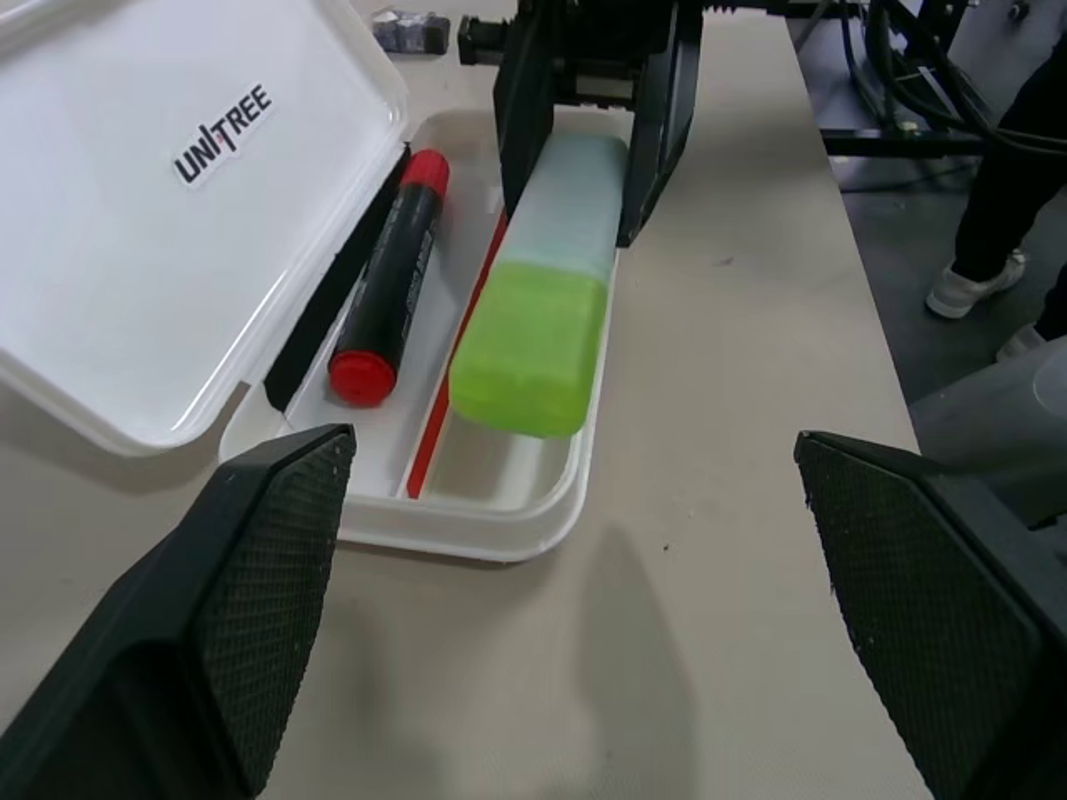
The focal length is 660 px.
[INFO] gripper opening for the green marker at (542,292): 27 millimeters
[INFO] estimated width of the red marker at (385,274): 17 millimeters
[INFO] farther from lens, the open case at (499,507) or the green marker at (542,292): the open case
